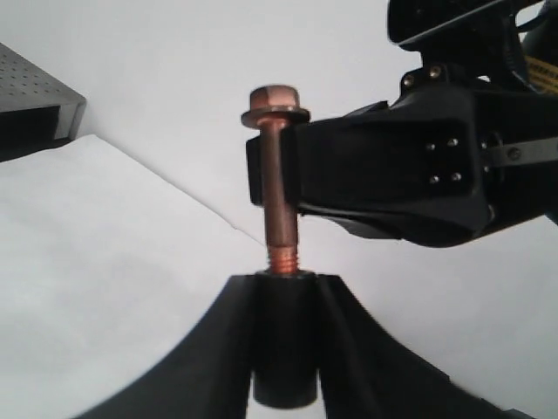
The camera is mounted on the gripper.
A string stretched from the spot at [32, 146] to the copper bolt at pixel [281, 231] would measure 28.9 inches.
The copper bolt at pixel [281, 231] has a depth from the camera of 4.4 inches.
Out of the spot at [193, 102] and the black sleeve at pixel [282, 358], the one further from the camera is the spot at [193, 102].
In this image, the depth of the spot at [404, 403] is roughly 2.4 inches.
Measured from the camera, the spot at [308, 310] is 4.2 inches away.
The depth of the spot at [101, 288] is 20.5 inches.
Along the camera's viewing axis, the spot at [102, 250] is 22.7 inches out.
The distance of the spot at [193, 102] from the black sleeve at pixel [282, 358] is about 26.8 inches.
